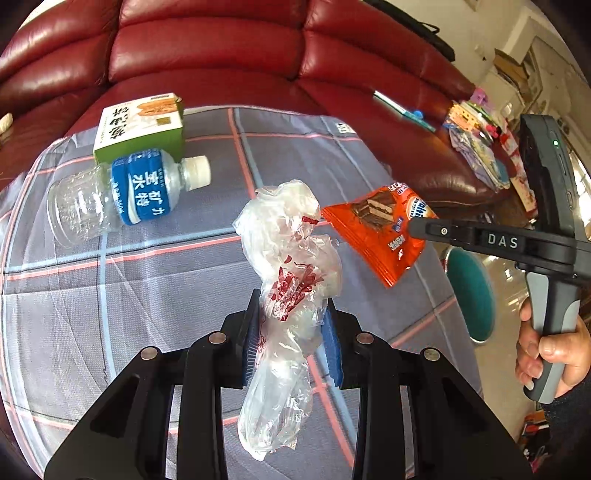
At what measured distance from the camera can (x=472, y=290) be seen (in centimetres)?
42.6

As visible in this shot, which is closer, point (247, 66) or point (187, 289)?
point (187, 289)

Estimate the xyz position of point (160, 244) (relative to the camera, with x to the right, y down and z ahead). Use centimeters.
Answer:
(-11.6, 0.4, 18.4)

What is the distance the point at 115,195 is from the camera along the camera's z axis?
0.447 ft

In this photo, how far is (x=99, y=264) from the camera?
154mm

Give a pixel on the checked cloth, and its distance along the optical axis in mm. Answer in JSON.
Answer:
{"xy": [148, 295], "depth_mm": 158}

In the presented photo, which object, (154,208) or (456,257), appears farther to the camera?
(456,257)

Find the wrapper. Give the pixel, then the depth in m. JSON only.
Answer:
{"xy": [381, 233], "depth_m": 0.171}

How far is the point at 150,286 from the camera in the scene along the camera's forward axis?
6.40 inches

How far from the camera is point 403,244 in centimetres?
16.8

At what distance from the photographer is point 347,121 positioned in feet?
1.852

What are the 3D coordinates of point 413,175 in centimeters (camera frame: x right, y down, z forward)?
(33.9, -17.5, 53.8)

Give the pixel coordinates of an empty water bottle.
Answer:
(122,196)

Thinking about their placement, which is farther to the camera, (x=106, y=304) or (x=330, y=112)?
(x=330, y=112)

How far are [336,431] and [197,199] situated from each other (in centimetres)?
25.8

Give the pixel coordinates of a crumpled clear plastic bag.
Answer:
[292,259]

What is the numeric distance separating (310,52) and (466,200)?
875 millimetres

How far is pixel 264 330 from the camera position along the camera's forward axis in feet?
0.333

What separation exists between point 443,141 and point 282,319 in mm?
1158

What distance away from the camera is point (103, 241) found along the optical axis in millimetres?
165

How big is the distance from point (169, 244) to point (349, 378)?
182 millimetres
